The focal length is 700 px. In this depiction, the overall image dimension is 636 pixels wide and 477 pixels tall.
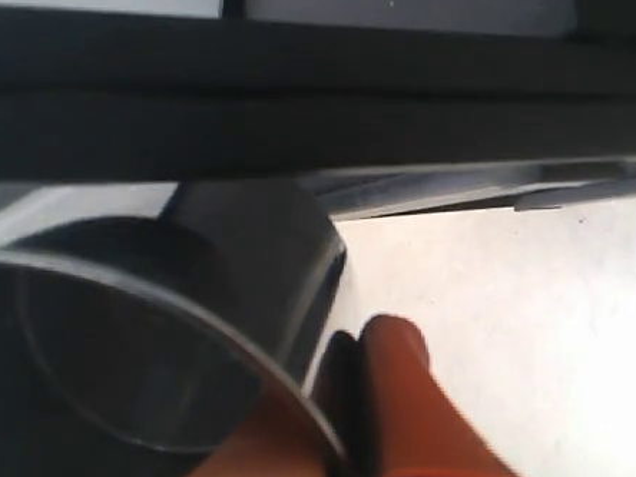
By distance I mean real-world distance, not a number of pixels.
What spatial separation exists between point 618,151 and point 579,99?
0.01 metres

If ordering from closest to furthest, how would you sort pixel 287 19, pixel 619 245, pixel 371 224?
pixel 287 19
pixel 619 245
pixel 371 224

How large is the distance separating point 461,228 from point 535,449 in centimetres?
14.3

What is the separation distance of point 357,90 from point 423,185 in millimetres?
96

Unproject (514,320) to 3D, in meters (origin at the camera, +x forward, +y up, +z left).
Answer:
(0.436, -0.050, -0.122)

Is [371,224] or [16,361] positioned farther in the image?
[371,224]

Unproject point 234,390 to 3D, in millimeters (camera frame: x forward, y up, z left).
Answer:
(145, -30, 17)

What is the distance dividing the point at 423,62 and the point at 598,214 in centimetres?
28.8

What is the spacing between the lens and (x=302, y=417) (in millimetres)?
84

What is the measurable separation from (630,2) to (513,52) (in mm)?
31

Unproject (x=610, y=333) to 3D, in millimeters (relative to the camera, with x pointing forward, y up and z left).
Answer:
(366, -49, -153)

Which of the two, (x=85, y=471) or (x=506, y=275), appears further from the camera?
(x=506, y=275)

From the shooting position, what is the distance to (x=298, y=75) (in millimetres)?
96

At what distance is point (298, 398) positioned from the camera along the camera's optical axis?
0.09m

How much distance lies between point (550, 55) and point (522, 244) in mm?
317

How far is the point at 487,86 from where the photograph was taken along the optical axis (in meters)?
0.11

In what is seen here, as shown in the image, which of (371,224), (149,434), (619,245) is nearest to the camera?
(149,434)

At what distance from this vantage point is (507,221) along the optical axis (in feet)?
1.40

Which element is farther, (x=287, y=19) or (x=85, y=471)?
(x=287, y=19)

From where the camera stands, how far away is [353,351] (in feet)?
0.35

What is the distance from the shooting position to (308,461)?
7.7 centimetres

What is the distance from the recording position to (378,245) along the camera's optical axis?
0.58m

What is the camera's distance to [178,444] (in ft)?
0.49
